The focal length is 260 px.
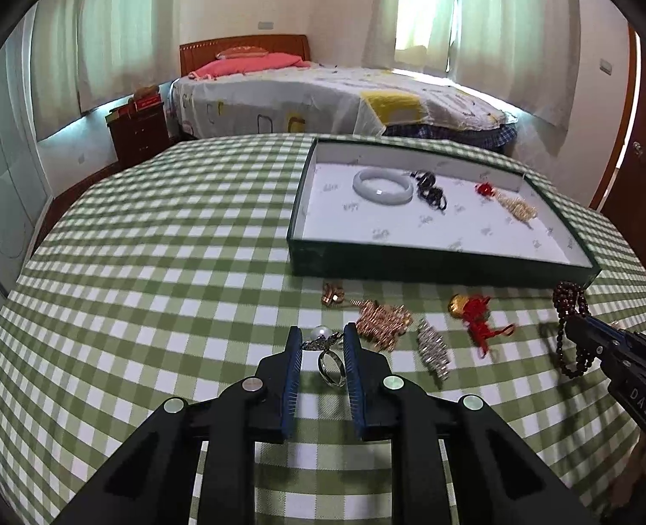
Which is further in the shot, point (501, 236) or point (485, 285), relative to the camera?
point (501, 236)

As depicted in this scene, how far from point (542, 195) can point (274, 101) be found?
0.74m

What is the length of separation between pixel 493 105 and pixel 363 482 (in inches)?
74.41

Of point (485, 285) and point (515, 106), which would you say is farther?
point (515, 106)

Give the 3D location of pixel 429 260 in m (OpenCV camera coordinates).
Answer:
(0.073, -0.002, 0.170)

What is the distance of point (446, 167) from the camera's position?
0.32 m

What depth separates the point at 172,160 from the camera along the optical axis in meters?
0.37

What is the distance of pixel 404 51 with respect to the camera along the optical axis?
1.39 m

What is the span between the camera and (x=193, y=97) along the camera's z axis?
3.922ft

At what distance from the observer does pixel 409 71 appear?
147.1 centimetres

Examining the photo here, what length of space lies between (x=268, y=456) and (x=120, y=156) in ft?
7.10

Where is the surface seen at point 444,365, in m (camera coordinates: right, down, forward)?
(0.071, 0.060, 0.133)

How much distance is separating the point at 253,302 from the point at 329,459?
0.11 meters

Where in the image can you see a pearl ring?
(325,346)

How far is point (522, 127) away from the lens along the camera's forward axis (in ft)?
3.79

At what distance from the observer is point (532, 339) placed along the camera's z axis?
149mm

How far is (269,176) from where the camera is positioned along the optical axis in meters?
0.31

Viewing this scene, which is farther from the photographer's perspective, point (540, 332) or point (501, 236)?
point (501, 236)
